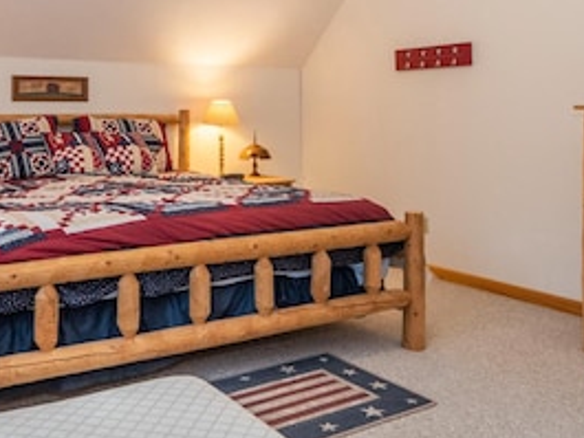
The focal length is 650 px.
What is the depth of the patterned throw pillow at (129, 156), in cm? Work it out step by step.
Endpoints: (95, 137), (162, 169)
True size ≈ 45.8 cm
Size in the image = √((162 - 95)² + (169 - 137)²) = 74 px
Distance from the camera = focal length · true size / size in the image = 650 · 45.8 / 74 = 402.3 cm
